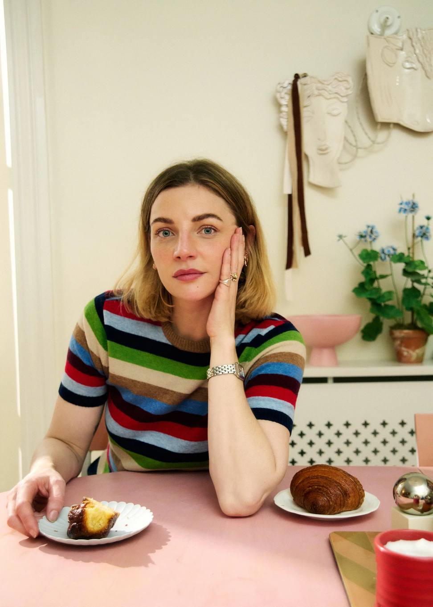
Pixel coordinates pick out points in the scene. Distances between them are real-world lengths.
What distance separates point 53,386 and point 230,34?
1801 mm

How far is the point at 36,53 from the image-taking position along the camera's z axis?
2.33 m

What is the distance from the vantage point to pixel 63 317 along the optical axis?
2.44 metres

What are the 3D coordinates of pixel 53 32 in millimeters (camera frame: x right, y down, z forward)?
(-754, -1255, 2430)

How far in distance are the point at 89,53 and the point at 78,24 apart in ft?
0.46

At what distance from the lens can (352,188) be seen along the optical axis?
7.95 ft

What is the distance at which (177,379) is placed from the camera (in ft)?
3.71

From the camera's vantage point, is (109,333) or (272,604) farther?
(109,333)

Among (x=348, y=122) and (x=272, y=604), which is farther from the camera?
(x=348, y=122)

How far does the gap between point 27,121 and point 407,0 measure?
1795 millimetres

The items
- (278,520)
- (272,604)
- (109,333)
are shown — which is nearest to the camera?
(272,604)

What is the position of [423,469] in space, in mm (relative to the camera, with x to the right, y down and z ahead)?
(428, 343, 1086)

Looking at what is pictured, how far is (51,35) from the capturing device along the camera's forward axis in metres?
2.43

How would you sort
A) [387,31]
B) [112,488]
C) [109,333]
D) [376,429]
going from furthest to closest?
[387,31] > [376,429] > [109,333] > [112,488]

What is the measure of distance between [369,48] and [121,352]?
1877mm

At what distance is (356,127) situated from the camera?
7.89 ft

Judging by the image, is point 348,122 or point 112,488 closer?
point 112,488

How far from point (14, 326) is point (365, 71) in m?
1.92

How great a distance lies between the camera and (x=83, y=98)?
244cm

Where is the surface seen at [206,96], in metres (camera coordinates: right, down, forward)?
(-0.05, -0.97, 2.45)

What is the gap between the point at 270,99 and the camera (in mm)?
2424

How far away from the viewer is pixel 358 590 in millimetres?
561

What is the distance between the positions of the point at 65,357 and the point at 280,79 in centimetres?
162
